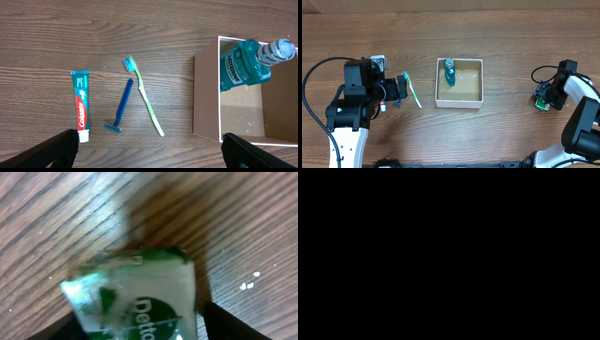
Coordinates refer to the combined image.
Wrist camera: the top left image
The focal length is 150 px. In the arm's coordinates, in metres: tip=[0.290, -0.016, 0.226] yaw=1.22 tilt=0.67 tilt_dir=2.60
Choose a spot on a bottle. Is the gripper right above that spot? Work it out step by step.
Bottle: pixel (244, 65)
Going straight down, the gripper lands at: (131, 122)
Gap right in the picture ≈ 0.177 m
Gap up in the picture ≈ 0.096 m
Picture right, in the arm's axes = (cos(yaw), sin(yaw)) = (cos(1.22), sin(1.22)) = (0.344, 0.939)
Picture up, in the arm's axes = (-sin(yaw), cos(yaw)) = (-0.939, 0.344)
Move = gap right × picture right + gap up × picture up = 0.177 × (0.344, 0.939) + 0.096 × (-0.939, 0.344) = (-0.029, 0.199) m
Target = tip + move = (0.290, -0.016) + (-0.029, 0.199) = (0.261, 0.183) m
Distance to move = √((-0.029)² + 0.199²) = 0.201 m
Lined up (within 0.02 m)? 0.201 ≥ 0.02, so no
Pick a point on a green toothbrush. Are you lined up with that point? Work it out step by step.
Green toothbrush: pixel (144, 95)
Going straight down, the gripper lands at: (131, 122)
Gap right in the picture ≈ 0.026 m
Gap up in the picture ≈ 0.056 m
Picture right, in the arm's axes = (cos(yaw), sin(yaw)) = (cos(1.22), sin(1.22)) = (0.344, 0.939)
Picture up, in the arm's axes = (-sin(yaw), cos(yaw)) = (-0.939, 0.344)
Move = gap right × picture right + gap up × picture up = 0.026 × (0.344, 0.939) + 0.056 × (-0.939, 0.344) = (-0.044, 0.044) m
Target = tip + move = (0.290, -0.016) + (-0.044, 0.044) = (0.246, 0.028) m
Distance to move = √((-0.044)² + 0.044²) = 0.062 m
Lined up (within 0.02 m)? 0.062 ≥ 0.02, so no
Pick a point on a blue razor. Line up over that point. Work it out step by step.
Blue razor: pixel (121, 105)
Going straight down, the gripper lands at: (131, 122)
Gap right in the picture ≈ -0.022 m
Gap up in the picture ≈ 0.034 m
Picture right, in the arm's axes = (cos(yaw), sin(yaw)) = (cos(1.22), sin(1.22)) = (0.344, 0.939)
Picture up, in the arm's axes = (-sin(yaw), cos(yaw)) = (-0.939, 0.344)
Move = gap right × picture right + gap up × picture up = -0.022 × (0.344, 0.939) + 0.034 × (-0.939, 0.344) = (-0.039, -0.009) m
Target = tip + move = (0.290, -0.016) + (-0.039, -0.009) = (0.251, -0.025) m
Distance to move = √((-0.039)² + (-0.009)²) = 0.040 m
Lined up already (within 0.02 m)? 0.040 ≥ 0.02, so no
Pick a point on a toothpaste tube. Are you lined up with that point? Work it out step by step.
Toothpaste tube: pixel (81, 105)
Going straight down, the gripper lands at: (131, 122)
Gap right in the picture ≈ -0.101 m
Gap up in the picture ≈ 0.031 m
Picture right, in the arm's axes = (cos(yaw), sin(yaw)) = (cos(1.22), sin(1.22)) = (0.344, 0.939)
Picture up, in the arm's axes = (-sin(yaw), cos(yaw)) = (-0.939, 0.344)
Move = gap right × picture right + gap up × picture up = -0.101 × (0.344, 0.939) + 0.031 × (-0.939, 0.344) = (-0.064, -0.084) m
Target = tip + move = (0.290, -0.016) + (-0.064, -0.084) = (0.226, -0.100) m
Distance to move = √((-0.064)² + (-0.084)²) = 0.106 m
Lined up (within 0.02 m)? 0.106 ≥ 0.02, so no
